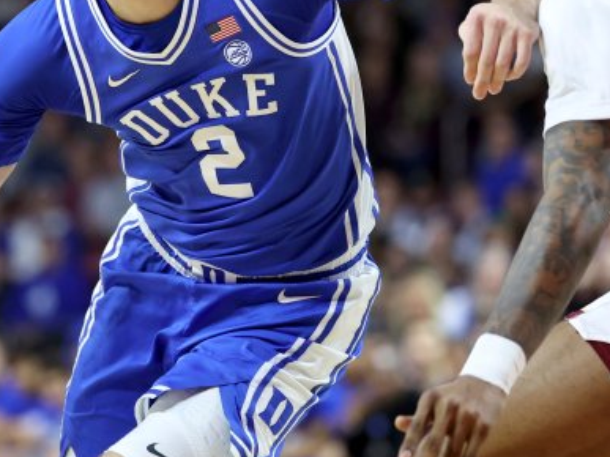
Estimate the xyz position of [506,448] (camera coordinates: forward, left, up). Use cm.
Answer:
(454, -51, -56)

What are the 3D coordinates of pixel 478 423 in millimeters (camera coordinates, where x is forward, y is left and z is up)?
(3819, -369, -414)

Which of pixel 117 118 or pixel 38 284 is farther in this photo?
pixel 38 284

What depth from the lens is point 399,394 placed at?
12.4m

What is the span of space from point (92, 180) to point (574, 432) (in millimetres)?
12882

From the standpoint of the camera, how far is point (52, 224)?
55.4ft

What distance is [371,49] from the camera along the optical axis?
17703 millimetres

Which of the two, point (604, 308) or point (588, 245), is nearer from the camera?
point (588, 245)

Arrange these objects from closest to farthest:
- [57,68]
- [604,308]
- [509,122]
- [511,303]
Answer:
[511,303], [604,308], [57,68], [509,122]

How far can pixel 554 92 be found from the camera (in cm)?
420

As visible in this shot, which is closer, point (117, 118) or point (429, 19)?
point (117, 118)

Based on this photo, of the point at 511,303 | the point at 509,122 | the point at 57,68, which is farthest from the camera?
the point at 509,122

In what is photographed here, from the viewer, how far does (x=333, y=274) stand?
5998 mm

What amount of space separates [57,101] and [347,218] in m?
1.04

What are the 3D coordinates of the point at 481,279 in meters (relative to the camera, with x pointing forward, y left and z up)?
(13.03, -1.28, -0.37)

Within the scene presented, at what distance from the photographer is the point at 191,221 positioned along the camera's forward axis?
5.96 metres

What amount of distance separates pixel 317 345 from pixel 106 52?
1.19 metres

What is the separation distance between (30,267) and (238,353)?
1136cm

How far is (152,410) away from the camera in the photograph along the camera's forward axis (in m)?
5.66

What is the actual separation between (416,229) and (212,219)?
966cm

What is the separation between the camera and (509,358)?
391 centimetres

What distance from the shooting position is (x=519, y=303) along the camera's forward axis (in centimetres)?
399

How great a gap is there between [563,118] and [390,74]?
13511 mm
